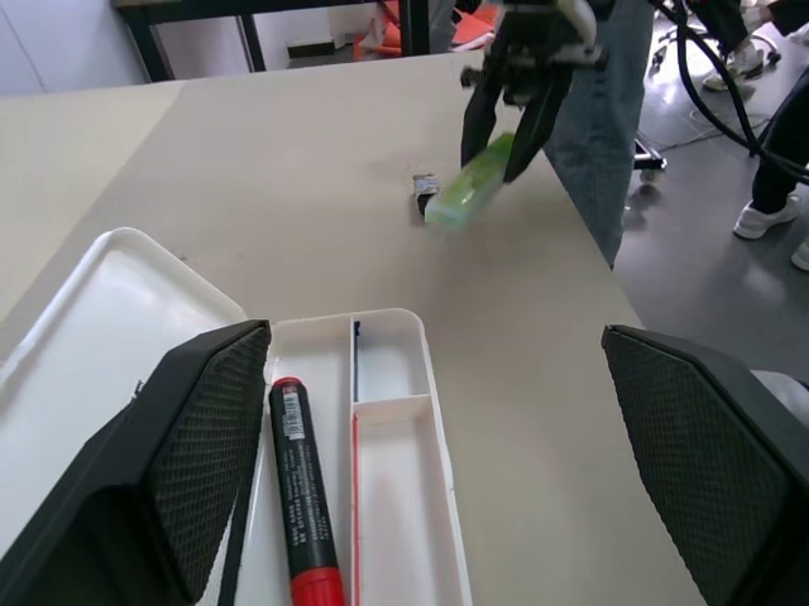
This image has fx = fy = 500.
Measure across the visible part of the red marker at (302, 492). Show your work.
Actual size ≈ 1.7 cm
Edges: (281, 495), (324, 490)
Apparent size = √((324 - 281)² + (495 - 490)²) = 43 px
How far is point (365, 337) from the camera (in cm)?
27.6
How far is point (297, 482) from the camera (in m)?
0.200
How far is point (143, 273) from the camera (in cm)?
21.6
